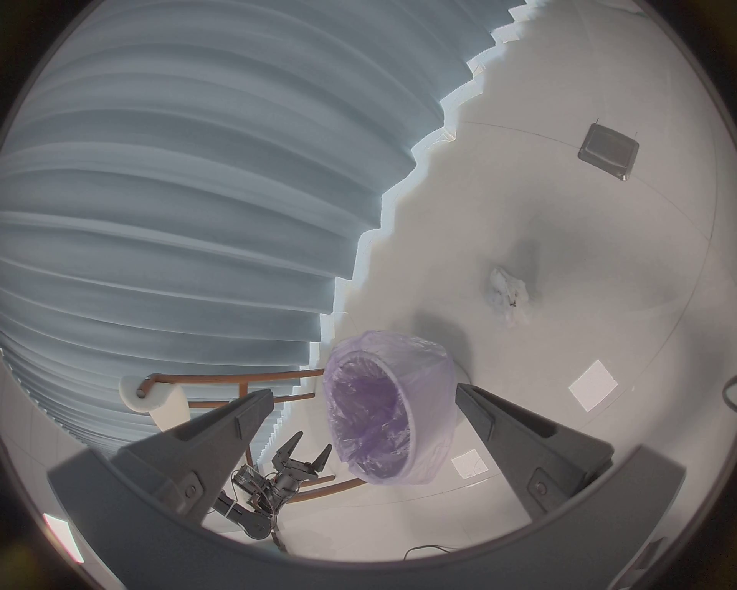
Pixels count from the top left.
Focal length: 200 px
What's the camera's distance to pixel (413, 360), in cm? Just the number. 28.2
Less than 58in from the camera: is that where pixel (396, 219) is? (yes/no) Yes.
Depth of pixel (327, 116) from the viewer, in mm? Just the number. 367
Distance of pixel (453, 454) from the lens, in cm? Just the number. 36.9
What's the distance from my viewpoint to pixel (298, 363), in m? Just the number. 0.960
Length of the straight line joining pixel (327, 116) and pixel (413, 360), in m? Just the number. 0.550
